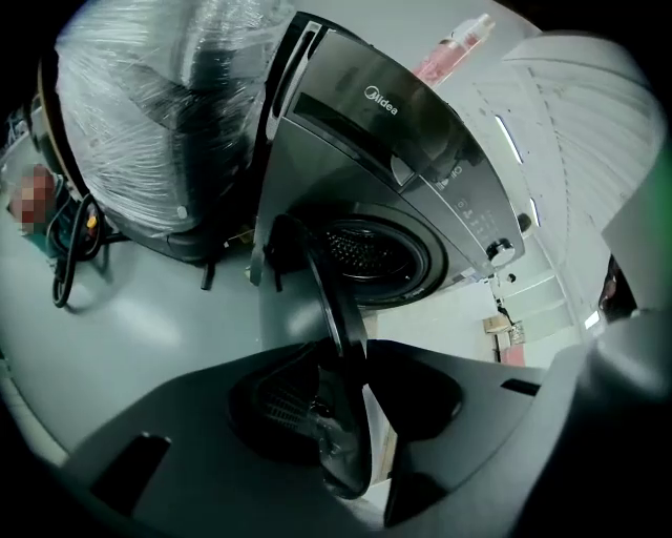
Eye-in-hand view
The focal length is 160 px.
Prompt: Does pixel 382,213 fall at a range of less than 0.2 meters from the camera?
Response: no

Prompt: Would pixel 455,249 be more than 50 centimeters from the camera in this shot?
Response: no

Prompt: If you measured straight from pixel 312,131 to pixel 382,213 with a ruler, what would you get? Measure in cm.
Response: 17.2 centimeters

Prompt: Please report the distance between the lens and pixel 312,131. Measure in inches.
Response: 7.1 inches

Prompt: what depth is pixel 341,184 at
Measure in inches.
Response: 9.3 inches

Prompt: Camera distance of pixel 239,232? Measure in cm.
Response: 76.3 centimeters

